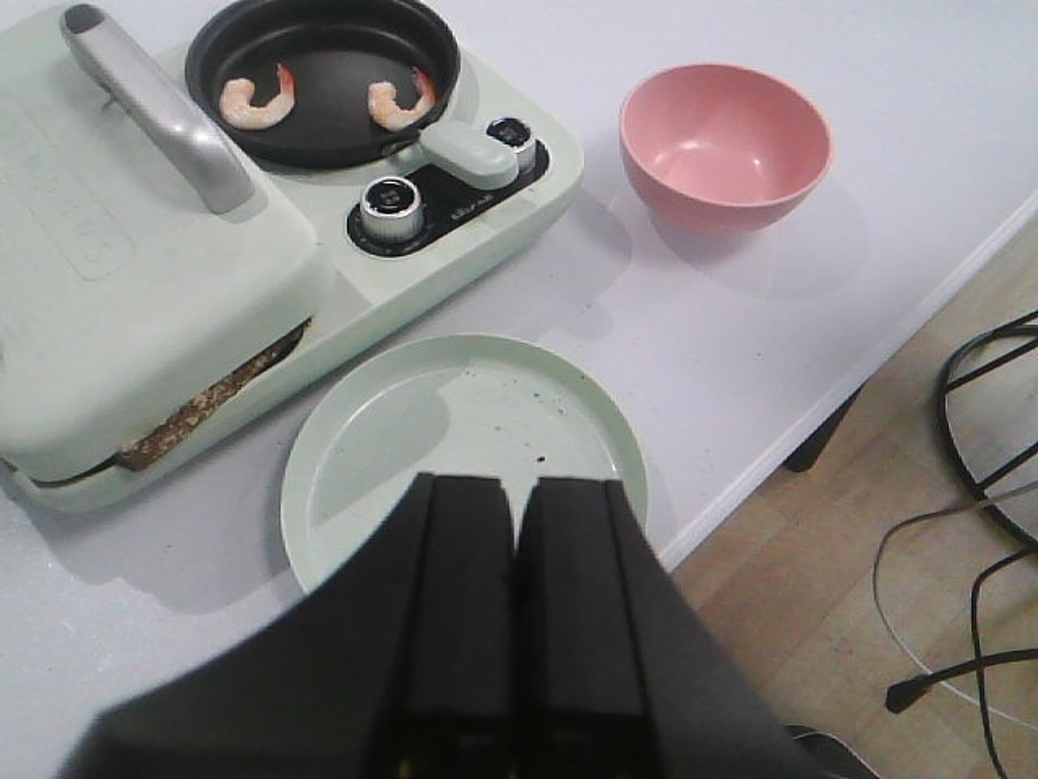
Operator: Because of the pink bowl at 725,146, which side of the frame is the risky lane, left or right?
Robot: right
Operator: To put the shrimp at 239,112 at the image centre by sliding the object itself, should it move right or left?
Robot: right
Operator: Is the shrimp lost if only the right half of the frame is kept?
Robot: yes
